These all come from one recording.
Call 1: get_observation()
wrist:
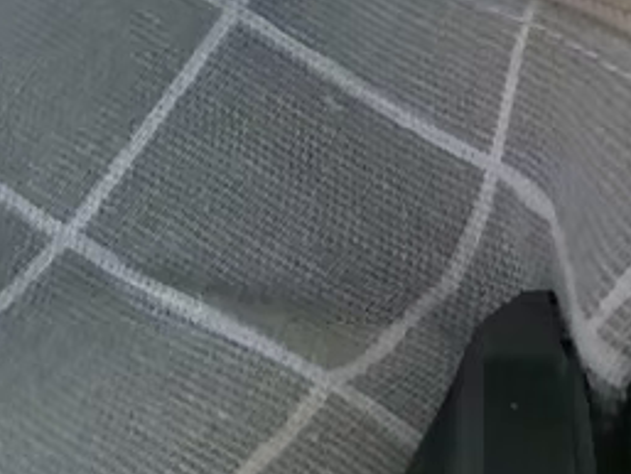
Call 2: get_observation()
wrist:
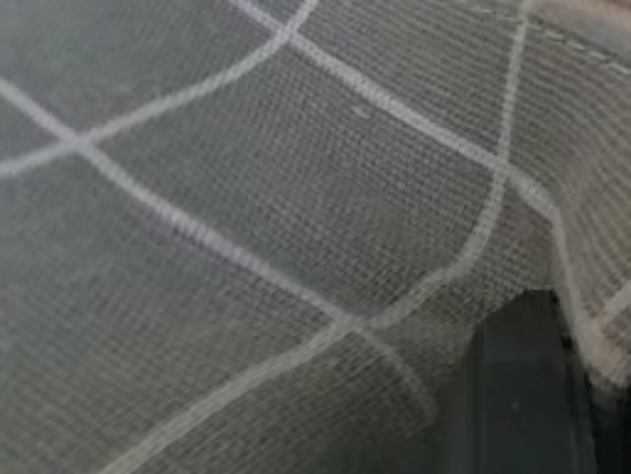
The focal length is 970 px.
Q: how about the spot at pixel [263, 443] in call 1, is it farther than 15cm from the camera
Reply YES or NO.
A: NO
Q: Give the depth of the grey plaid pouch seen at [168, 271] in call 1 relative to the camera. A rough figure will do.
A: Along the camera's viewing axis, the grey plaid pouch seen at [168, 271] in call 1 is 10cm out.
